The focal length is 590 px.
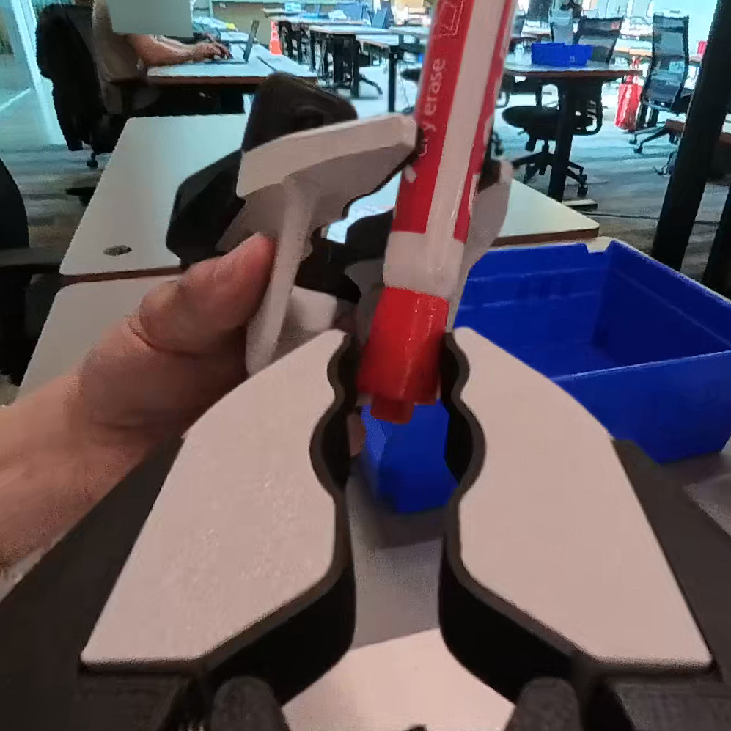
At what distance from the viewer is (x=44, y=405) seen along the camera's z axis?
0.23 meters

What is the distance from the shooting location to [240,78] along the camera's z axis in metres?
2.69

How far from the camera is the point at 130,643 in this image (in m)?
0.07

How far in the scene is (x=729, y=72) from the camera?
0.76 m

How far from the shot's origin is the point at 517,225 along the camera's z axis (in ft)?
2.93

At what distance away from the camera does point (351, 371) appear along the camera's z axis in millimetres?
125

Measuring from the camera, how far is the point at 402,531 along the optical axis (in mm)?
381

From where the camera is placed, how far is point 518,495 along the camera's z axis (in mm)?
83

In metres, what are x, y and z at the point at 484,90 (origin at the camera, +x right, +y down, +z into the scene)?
(0.025, -0.057, 0.121)

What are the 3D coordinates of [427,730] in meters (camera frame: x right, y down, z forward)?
(0.030, 0.171, 0.274)

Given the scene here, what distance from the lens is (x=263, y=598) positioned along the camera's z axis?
0.231 feet
